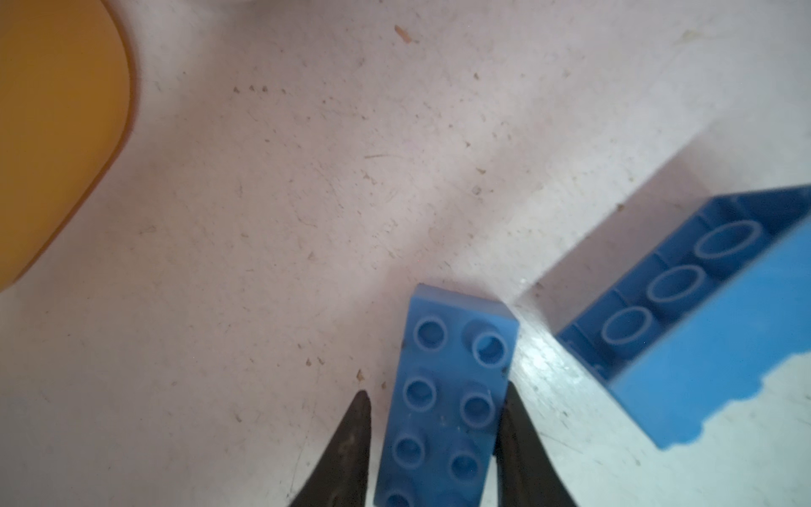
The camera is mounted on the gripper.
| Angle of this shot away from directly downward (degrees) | 9° |
